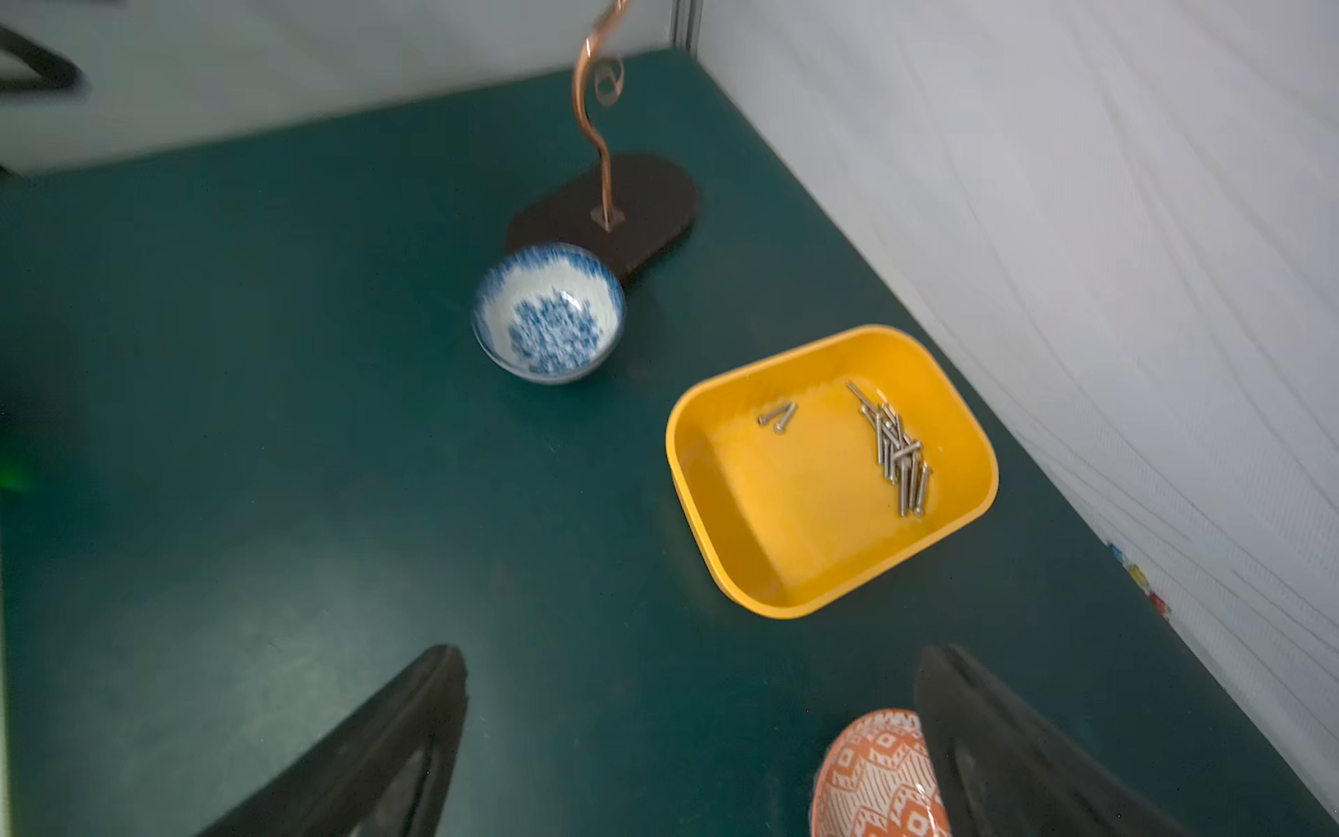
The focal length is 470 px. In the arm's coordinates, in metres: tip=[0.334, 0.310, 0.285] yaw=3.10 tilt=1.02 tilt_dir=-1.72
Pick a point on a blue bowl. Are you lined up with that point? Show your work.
Blue bowl: pixel (550, 312)
Spot straight below the gripper: (614, 705)
Offset right in the picture ≈ -0.082 m
Offset up in the picture ≈ 0.279 m
Picture right, in the arm's axes = (cos(yaw), sin(yaw)) = (cos(3.10), sin(3.10)) = (-0.999, 0.042)
Picture up, in the arm's axes = (-sin(yaw), cos(yaw)) = (-0.042, -0.999)
Move = offset right × picture right + offset up × picture up = -0.082 × (-0.999, 0.042) + 0.279 × (-0.042, -0.999) = (0.070, -0.282) m
Target = tip + move = (0.334, 0.310) + (0.070, -0.282) = (0.404, 0.028) m
Distance to move = √(0.070² + (-0.282)²) = 0.291 m
Lined up (within 0.02 m)? 0.291 ≥ 0.02, so no
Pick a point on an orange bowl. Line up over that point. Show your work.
Orange bowl: pixel (876, 776)
Spot straight below the gripper: (614, 705)
Offset right in the picture ≈ 0.176 m
Offset up in the picture ≈ -0.036 m
Picture right, in the arm's axes = (cos(yaw), sin(yaw)) = (cos(3.10), sin(3.10)) = (-0.999, 0.042)
Picture up, in the arm's axes = (-sin(yaw), cos(yaw)) = (-0.042, -0.999)
Move = offset right × picture right + offset up × picture up = 0.176 × (-0.999, 0.042) + (-0.036) × (-0.042, -0.999) = (-0.174, 0.043) m
Target = tip + move = (0.334, 0.310) + (-0.174, 0.043) = (0.160, 0.353) m
Distance to move = √((-0.174)² + 0.043²) = 0.179 m
Lined up already (within 0.02 m)? 0.179 ≥ 0.02, so no
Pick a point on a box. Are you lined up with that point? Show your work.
Box: pixel (782, 521)
Spot straight below the gripper: (614, 705)
Offset right in the picture ≈ 0.133 m
Offset up in the picture ≈ 0.130 m
Picture right, in the arm's axes = (cos(yaw), sin(yaw)) = (cos(3.10), sin(3.10)) = (-0.999, 0.042)
Picture up, in the arm's axes = (-sin(yaw), cos(yaw)) = (-0.042, -0.999)
Move = offset right × picture right + offset up × picture up = 0.133 × (-0.999, 0.042) + 0.130 × (-0.042, -0.999) = (-0.138, -0.124) m
Target = tip + move = (0.334, 0.310) + (-0.138, -0.124) = (0.196, 0.186) m
Distance to move = √((-0.138)² + (-0.124)²) = 0.186 m
Lined up (within 0.02 m)? 0.186 ≥ 0.02, so no
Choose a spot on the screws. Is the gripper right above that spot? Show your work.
Screws: pixel (899, 455)
Spot straight below the gripper: (614, 705)
Offset right in the picture ≈ 0.248 m
Offset up in the picture ≈ 0.191 m
Picture right, in the arm's axes = (cos(yaw), sin(yaw)) = (cos(3.10), sin(3.10)) = (-0.999, 0.042)
Picture up, in the arm's axes = (-sin(yaw), cos(yaw)) = (-0.042, -0.999)
Move = offset right × picture right + offset up × picture up = 0.248 × (-0.999, 0.042) + 0.191 × (-0.042, -0.999) = (-0.256, -0.180) m
Target = tip + move = (0.334, 0.310) + (-0.256, -0.180) = (0.078, 0.130) m
Distance to move = √((-0.256)² + (-0.180)²) = 0.313 m
Lined up (within 0.02 m)? 0.313 ≥ 0.02, so no
